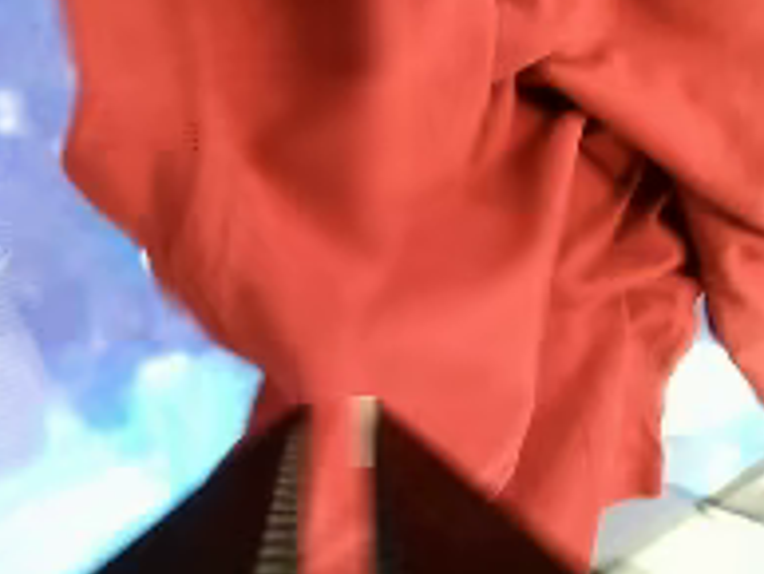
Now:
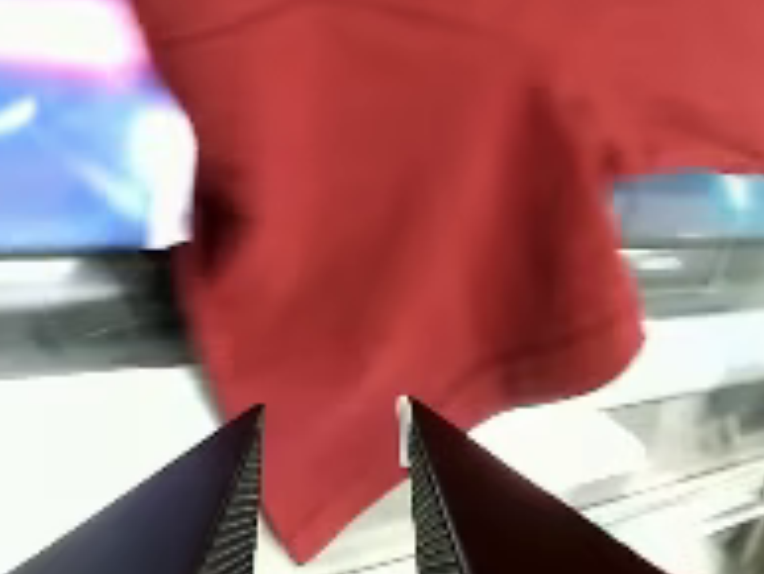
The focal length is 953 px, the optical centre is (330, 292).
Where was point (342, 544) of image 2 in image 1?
out of view
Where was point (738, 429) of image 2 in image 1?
out of view
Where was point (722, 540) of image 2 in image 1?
out of view
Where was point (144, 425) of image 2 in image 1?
out of view
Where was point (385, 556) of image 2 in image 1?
out of view
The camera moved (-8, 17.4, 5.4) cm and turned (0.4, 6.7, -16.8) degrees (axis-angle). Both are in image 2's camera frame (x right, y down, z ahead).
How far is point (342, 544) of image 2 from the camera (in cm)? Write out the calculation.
In image 1: out of view, so can't triangulate
Estimated depth ≈ 34.2 cm
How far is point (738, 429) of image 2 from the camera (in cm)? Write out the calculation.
In image 1: out of view, so can't triangulate
Estimated depth ≈ 47.2 cm
